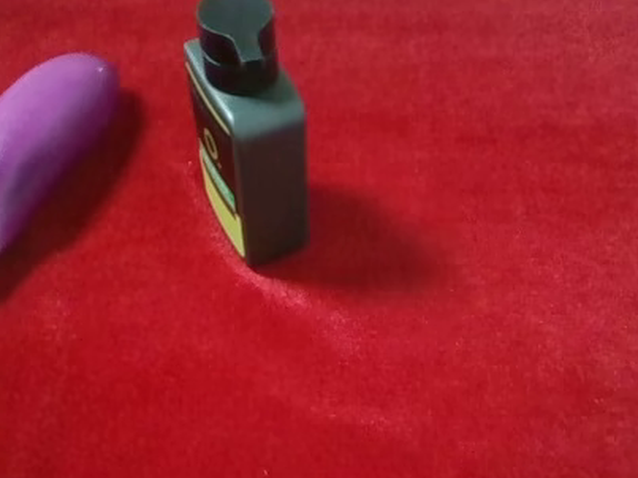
Give me the depth of the spot at (336,350).
=> Around 43 cm.
is the red cloth at (516,383) closer than 20 cm to the camera
=> No.
